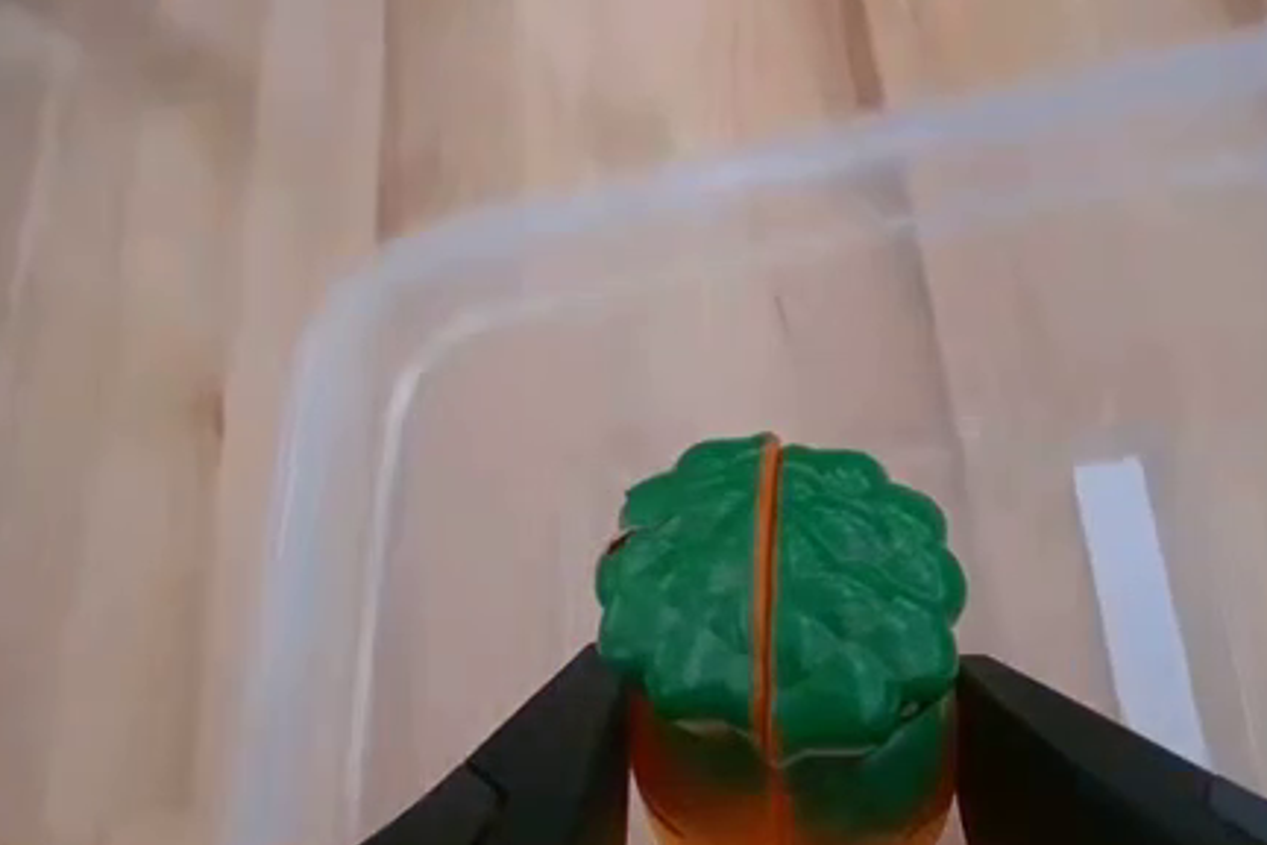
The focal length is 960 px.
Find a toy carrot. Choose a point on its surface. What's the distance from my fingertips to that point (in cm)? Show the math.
Where the fingertips would meet: pixel (787, 697), depth ≈ 10.9 cm
Toy carrot: pixel (781, 588), depth ≈ 8.7 cm
Forward = object depth - fingertip depth = 8.7 - 10.9 = -2.2 cm
Right of the fingertips ≈ -0.3 cm
Down from the fingertips ≈ -1.4 cm
Distance = √(forward² + right² + down²) = √((-2.2)² + (-0.3)² + (-1.4)²) = 2.6 cm
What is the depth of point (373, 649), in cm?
21.6
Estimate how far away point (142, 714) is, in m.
0.23
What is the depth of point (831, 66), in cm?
22.8
